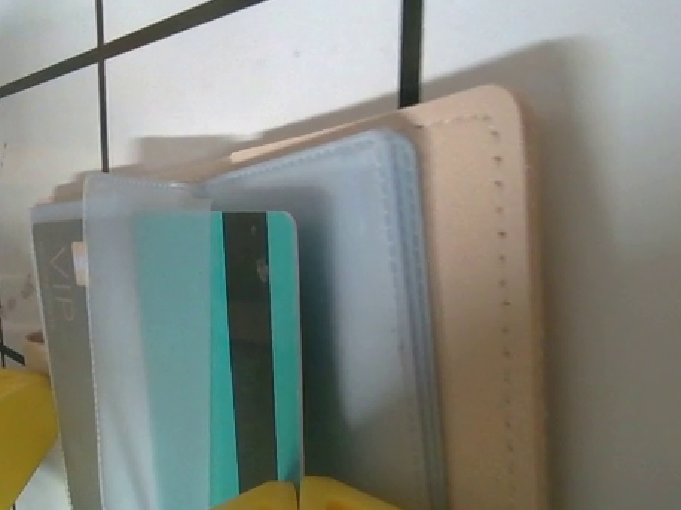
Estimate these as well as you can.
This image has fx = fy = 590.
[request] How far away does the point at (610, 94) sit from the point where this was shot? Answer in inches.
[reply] 2.8 in from the camera.
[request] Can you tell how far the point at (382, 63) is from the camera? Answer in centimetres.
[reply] Somewhere near 9.3 cm.
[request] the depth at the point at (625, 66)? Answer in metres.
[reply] I'd estimate 0.071 m.
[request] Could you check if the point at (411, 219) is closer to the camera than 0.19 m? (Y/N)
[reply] Y
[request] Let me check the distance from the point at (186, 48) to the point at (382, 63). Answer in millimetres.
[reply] Estimated: 55 mm.
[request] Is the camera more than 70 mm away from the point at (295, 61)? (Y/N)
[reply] Y
